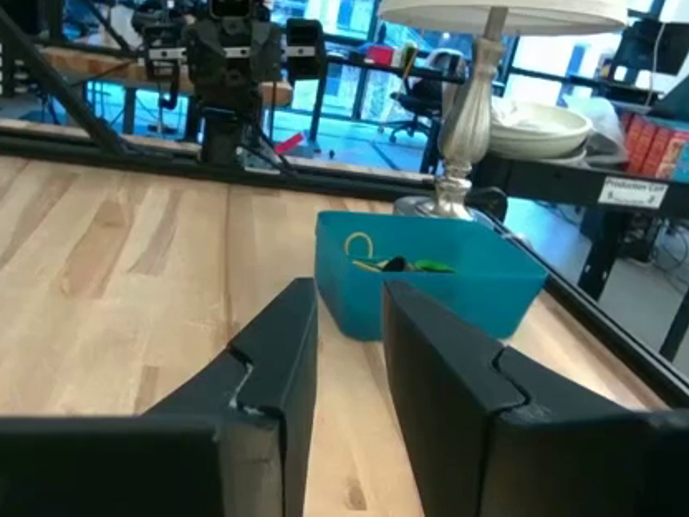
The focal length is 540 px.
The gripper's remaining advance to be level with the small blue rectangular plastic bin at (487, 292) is 0.297 metres.
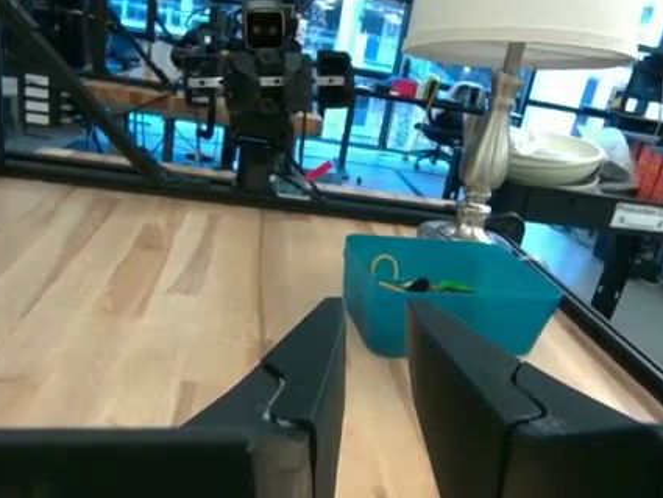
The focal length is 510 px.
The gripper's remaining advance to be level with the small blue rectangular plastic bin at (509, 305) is 0.297 metres.
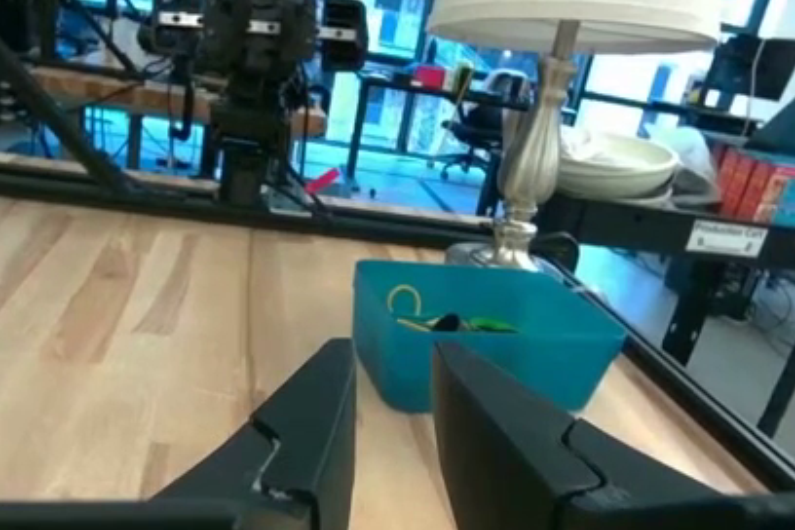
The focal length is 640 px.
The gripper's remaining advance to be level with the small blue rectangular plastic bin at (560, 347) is 0.297 metres.
